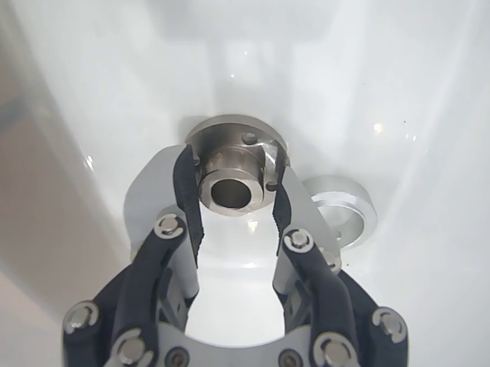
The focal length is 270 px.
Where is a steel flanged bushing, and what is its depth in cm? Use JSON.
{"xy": [231, 187], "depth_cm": 12.4}
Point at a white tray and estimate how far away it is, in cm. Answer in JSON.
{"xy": [388, 16], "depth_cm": 9.3}
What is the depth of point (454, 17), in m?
0.090
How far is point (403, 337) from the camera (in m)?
0.067
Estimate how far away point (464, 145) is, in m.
0.118
